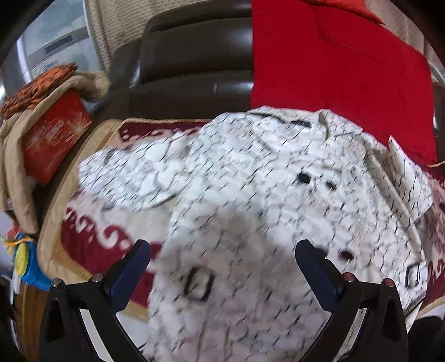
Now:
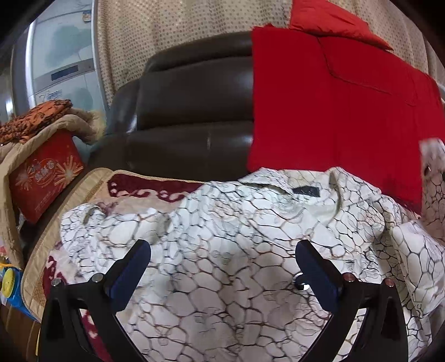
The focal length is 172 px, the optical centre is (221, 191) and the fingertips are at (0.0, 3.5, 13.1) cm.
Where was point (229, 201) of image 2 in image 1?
[241, 125]
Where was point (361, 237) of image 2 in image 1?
[347, 159]
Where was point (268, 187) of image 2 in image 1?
[270, 116]
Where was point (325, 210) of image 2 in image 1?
[316, 137]
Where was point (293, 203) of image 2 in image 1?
[291, 129]
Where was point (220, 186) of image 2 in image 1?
[233, 114]
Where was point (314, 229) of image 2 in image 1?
[309, 145]
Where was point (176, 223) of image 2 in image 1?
[197, 146]
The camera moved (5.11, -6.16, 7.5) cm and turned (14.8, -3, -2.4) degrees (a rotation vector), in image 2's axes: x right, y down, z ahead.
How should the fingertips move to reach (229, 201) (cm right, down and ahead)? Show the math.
Same point in image 1: (241, 125)
Lens distortion: too large to triangulate
Estimated depth ≈ 28.8 cm
Right of the camera = (x - centre x) * depth / focal length = (229 - 221) * 28.8 / 172 = 1.3 cm
Down from the camera = (y - centre y) * depth / focal length = (201 - 191) * 28.8 / 172 = 1.7 cm
Offset = (right, down, depth) - fingertips = (1.3, 1.7, 28.8) - (0.0, 3.5, 13.1) = (1.3, -1.8, 15.7) cm
Between the fingers? no
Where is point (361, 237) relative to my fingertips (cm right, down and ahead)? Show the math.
Same point in image 1: (347, 159)
Lens distortion: too large to triangulate
Estimated depth ≈ 21.3 cm
Right of the camera ≈ 24.1 cm
Down from the camera ≈ 7.9 cm
Offset = (right, down, depth) - fingertips = (24.1, 7.9, 21.3) - (0.0, 3.5, 13.1) = (24.1, 4.4, 8.2) cm
Between the fingers? no
